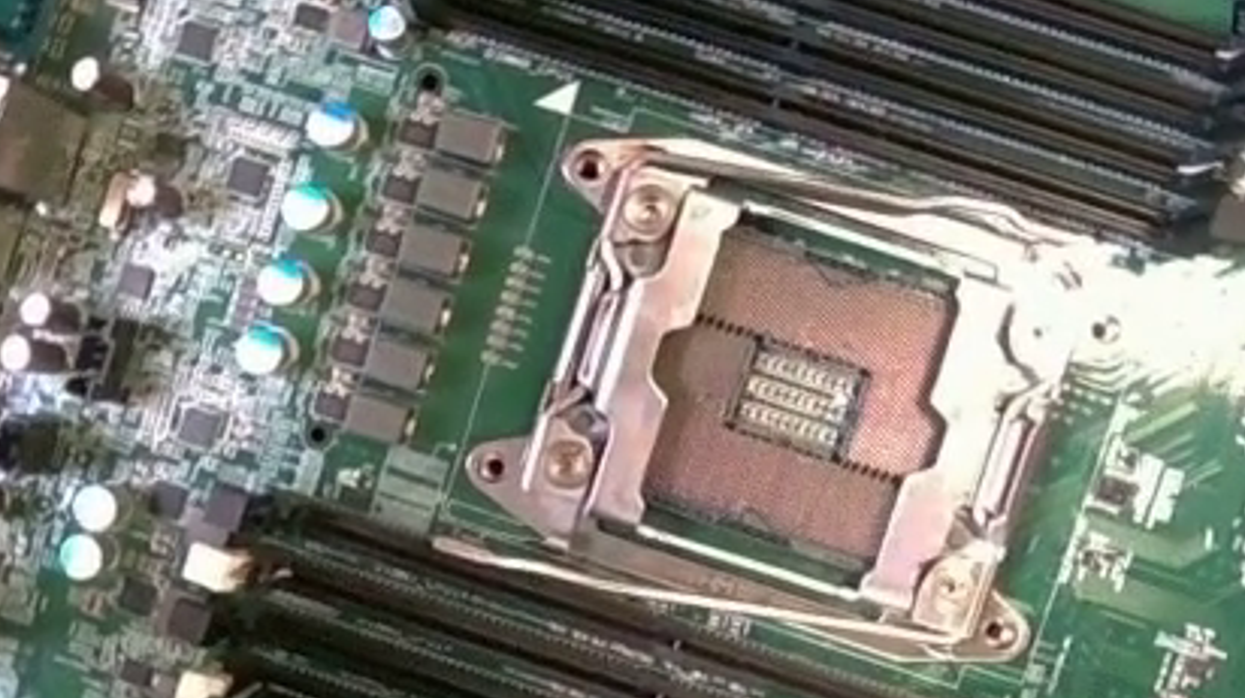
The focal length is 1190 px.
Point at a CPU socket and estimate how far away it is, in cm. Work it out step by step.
Position in the image: (802, 391)
Endpoints: (562, 351), (1036, 448)
Apparent size = √((1036 − 562)² + (448 − 351)²) = 484 px
Actual size ≈ 8.2 cm
Distance from the camera = focal length × actual size ÷ apparent size = 1190 × 8.2 ÷ 484 = 20.2 cm
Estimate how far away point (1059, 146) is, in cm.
20.1
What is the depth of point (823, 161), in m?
0.208
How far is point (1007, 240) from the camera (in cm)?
20.4
